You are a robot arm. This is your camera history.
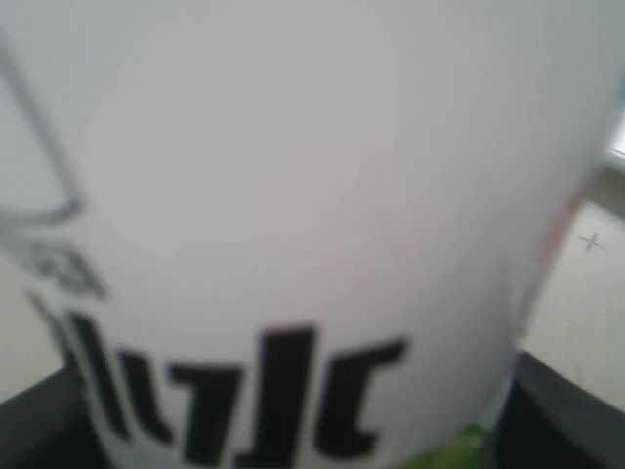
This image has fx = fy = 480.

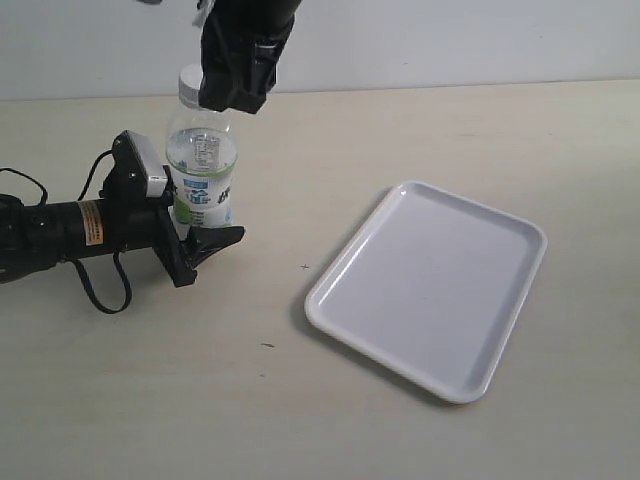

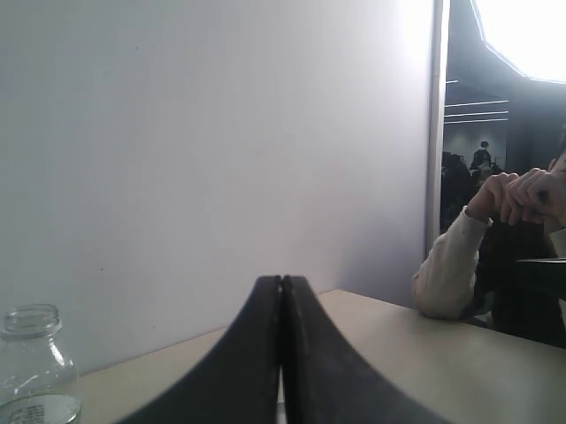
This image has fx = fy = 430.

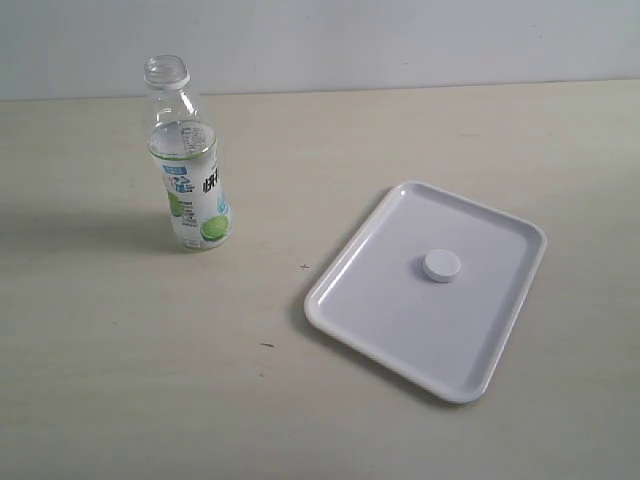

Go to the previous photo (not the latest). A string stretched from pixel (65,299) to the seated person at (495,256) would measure 86.4 cm.
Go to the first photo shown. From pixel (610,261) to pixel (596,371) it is 4.3 cm.
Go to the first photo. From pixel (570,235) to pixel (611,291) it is 2.5 cm.
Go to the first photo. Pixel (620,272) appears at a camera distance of 15.8 cm.
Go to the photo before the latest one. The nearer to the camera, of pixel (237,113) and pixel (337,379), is pixel (337,379).
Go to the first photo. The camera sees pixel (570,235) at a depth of 17.2 cm.
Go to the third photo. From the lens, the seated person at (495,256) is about 98.0 cm away.
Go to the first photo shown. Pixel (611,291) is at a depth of 15.3 cm.
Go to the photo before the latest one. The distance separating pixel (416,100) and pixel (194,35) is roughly 87.2 cm.
